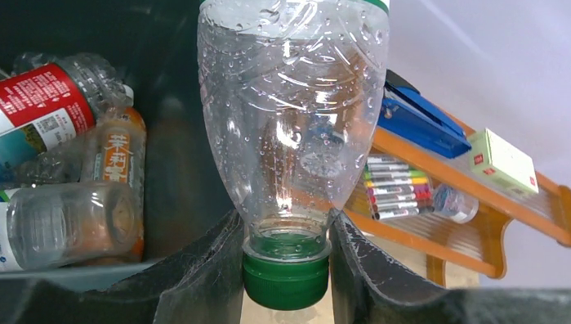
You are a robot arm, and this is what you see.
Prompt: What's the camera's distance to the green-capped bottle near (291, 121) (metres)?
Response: I'd estimate 0.101 m.

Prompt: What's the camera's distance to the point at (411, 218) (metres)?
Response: I'd estimate 0.567 m.

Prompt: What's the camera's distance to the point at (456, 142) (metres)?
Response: I'd estimate 0.417 m.

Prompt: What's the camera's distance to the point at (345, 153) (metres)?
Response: I'd estimate 0.109 m.

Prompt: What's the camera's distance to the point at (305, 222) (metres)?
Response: I'd estimate 0.111 m.

